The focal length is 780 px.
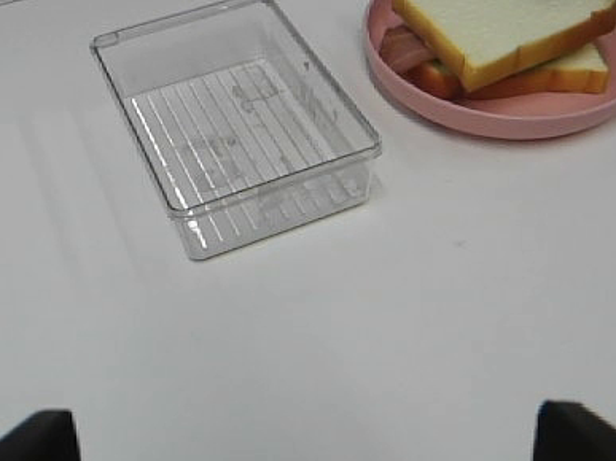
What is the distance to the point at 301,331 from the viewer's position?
43.6cm

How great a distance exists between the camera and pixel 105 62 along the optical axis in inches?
21.88

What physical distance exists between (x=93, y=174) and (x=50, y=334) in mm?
130

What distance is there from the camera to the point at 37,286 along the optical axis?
1.520ft

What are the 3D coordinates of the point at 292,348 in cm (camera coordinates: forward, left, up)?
(42.8, 0.9, -6.5)

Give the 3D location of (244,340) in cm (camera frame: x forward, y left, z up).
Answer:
(43.3, 3.5, -6.1)

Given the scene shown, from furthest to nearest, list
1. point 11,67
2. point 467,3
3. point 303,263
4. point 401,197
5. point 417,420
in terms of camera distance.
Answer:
point 11,67
point 467,3
point 401,197
point 303,263
point 417,420

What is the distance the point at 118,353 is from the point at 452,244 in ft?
0.68

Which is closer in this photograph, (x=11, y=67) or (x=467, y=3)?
(x=467, y=3)

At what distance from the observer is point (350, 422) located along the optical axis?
1.303ft

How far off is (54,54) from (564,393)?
0.45m

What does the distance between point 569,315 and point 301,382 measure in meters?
0.15

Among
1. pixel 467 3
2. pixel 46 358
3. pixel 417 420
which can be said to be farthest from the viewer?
pixel 467 3

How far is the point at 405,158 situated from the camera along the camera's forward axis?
0.53 metres

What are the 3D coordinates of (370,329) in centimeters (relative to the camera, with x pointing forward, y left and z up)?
(43.6, -3.5, -5.5)

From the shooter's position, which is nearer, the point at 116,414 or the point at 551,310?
the point at 116,414

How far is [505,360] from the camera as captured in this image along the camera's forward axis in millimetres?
419

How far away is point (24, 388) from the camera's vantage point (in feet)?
1.37

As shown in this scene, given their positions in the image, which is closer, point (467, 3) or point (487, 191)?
point (487, 191)

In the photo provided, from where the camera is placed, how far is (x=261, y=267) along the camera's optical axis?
46.8 centimetres

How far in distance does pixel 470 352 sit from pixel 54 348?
0.747 ft

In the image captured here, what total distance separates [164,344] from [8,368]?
8.4 cm

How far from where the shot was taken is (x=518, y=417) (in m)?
0.40
